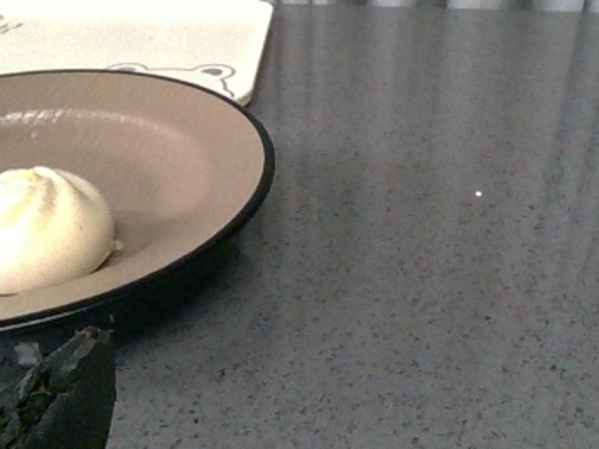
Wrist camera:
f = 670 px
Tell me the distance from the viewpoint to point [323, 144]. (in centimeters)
42.1 cm

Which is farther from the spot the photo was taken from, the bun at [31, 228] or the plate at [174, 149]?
The plate

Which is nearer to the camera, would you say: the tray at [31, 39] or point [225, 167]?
Point [225, 167]

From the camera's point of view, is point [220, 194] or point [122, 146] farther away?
Point [122, 146]

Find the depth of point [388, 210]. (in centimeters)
35.4 cm

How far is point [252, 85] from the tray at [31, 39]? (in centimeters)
24.5 cm

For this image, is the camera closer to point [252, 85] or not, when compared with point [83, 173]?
No

